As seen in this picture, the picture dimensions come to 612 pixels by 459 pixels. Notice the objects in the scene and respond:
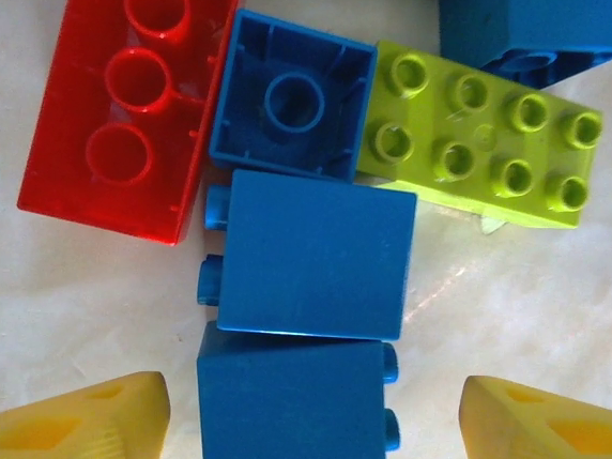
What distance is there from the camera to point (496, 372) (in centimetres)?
12.7

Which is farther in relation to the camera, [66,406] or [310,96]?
[310,96]

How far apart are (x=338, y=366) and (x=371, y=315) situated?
0.01 m

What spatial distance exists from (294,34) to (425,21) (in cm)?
5.0

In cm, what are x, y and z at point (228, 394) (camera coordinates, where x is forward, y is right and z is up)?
(8.2, -1.5, -3.3)

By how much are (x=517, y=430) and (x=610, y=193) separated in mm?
99

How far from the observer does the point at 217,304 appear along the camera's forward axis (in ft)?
0.29

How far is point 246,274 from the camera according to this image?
8.3 cm

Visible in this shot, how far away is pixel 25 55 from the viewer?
0.339 ft

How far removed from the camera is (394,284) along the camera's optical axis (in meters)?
0.09

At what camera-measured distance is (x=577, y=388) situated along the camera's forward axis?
0.432 feet

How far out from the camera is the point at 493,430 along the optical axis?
78 millimetres

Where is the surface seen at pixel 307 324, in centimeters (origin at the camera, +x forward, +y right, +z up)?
(8.5, 0.0, -1.9)

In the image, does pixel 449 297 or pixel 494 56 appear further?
pixel 449 297

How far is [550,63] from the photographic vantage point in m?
0.11

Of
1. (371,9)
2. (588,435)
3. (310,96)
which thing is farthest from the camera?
(371,9)

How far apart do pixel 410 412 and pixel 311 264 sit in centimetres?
6.7

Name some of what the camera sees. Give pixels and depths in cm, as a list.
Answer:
- red brick (125, 105): 8.7 cm
- lime green brick (478, 137): 10.1 cm
- small blue brick (290, 108): 9.8 cm
